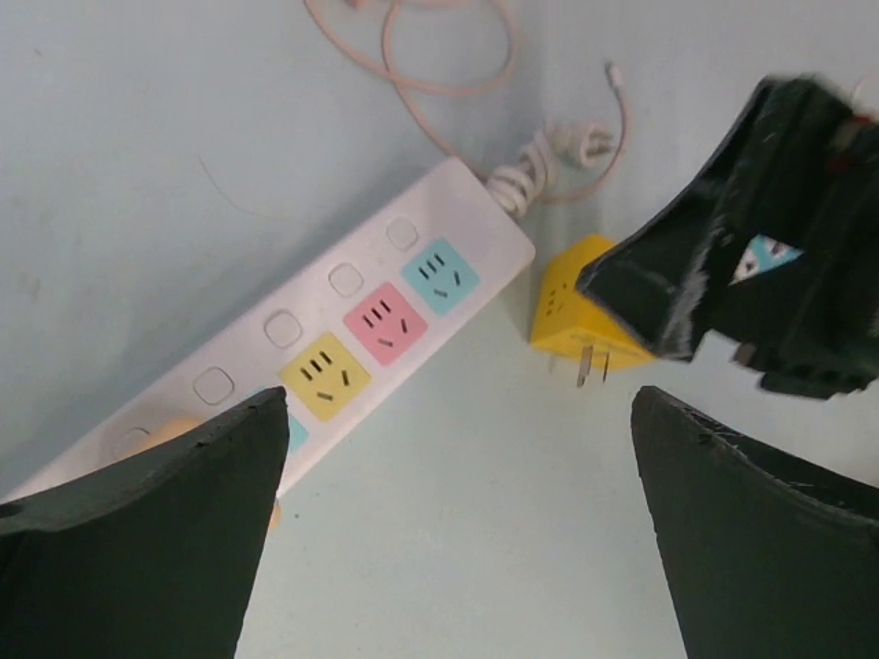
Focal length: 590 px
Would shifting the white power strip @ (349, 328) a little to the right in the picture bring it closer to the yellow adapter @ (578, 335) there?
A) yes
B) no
A
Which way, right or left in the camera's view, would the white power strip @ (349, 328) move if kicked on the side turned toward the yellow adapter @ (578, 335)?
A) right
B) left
B
